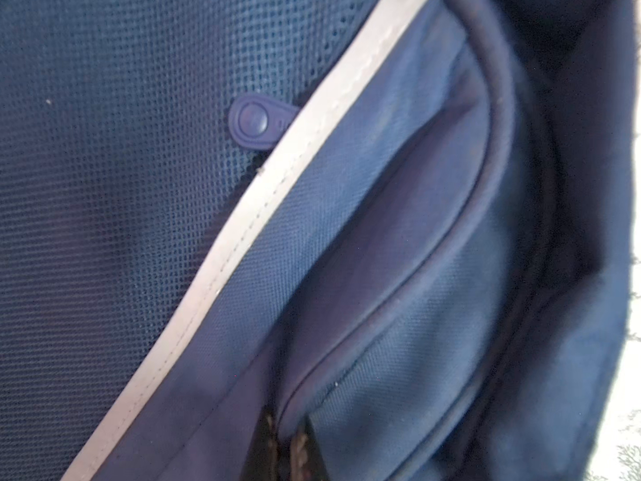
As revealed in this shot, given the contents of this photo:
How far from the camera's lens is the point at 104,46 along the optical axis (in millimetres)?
75

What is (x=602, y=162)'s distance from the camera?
75 millimetres

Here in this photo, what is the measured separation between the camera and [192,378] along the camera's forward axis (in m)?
0.10

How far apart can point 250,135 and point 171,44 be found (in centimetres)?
3.1

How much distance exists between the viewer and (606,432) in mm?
175

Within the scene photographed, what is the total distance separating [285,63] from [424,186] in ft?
0.14

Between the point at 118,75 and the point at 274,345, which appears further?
the point at 274,345

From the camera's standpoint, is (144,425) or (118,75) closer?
(118,75)

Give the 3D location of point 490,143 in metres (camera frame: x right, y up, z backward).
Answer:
(0.038, 0.021, -0.074)

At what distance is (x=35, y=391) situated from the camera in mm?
90

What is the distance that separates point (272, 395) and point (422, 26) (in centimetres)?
10.1

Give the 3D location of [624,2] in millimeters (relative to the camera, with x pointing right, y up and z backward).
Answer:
(62, 46, -72)

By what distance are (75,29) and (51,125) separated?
0.03m

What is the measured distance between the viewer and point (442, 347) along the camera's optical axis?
0.10 meters

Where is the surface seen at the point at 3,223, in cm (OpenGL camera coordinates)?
(-9.8, 0.5, -8.1)

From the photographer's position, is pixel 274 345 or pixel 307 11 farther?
pixel 274 345

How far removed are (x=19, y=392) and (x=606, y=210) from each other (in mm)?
178

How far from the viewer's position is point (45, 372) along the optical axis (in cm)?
9.0

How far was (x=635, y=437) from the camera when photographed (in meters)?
0.17

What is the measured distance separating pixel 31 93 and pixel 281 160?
0.07m

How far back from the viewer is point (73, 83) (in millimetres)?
76
